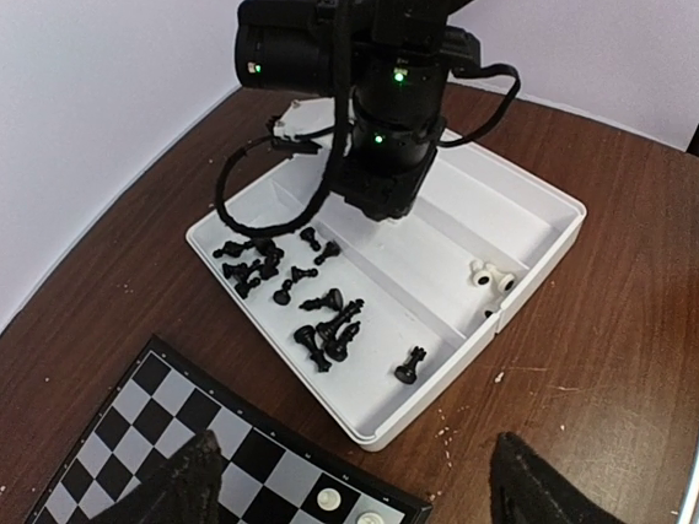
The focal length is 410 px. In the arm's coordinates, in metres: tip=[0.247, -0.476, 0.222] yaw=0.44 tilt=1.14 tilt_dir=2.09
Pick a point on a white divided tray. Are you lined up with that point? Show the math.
White divided tray: pixel (484, 210)
Going straight down, the gripper lands at: (401, 505)
Offset right in the image ~ 0.095 m
Offset up in the image ~ 0.259 m
Image right, in the arm's axes = (cos(yaw), sin(yaw)) = (cos(0.44), sin(0.44)) = (0.905, 0.426)
Image up, in the arm's axes = (-sin(yaw), cos(yaw)) = (-0.426, 0.905)
Move = offset right * image right + offset up * image up = 0.095 * (0.905, 0.426) + 0.259 * (-0.426, 0.905) = (-0.024, 0.275) m
New position = tip + move = (0.247, -0.476) + (-0.024, 0.275) = (0.223, -0.201) m
Length of the move = sqrt((-0.024)**2 + 0.275**2) = 0.276 m
Lined up (within 0.02 m)? 0.276 >= 0.02, so no
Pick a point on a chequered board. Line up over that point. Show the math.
Chequered board: pixel (165, 400)
Going straight down, the gripper lands at: (401, 505)
Offset right in the image ~ -0.192 m
Offset up in the image ~ 0.075 m
Image right, in the arm's axes = (cos(yaw), sin(yaw)) = (cos(0.44), sin(0.44)) = (0.905, 0.426)
Image up, in the arm's axes = (-sin(yaw), cos(yaw)) = (-0.426, 0.905)
Move = offset right * image right + offset up * image up = -0.192 * (0.905, 0.426) + 0.075 * (-0.426, 0.905) = (-0.206, -0.014) m
New position = tip + move = (0.247, -0.476) + (-0.206, -0.014) = (0.041, -0.490) m
Length of the move = sqrt((-0.206)**2 + (-0.014)**2) = 0.206 m
Lined up already (within 0.02 m)? 0.206 >= 0.02, so no
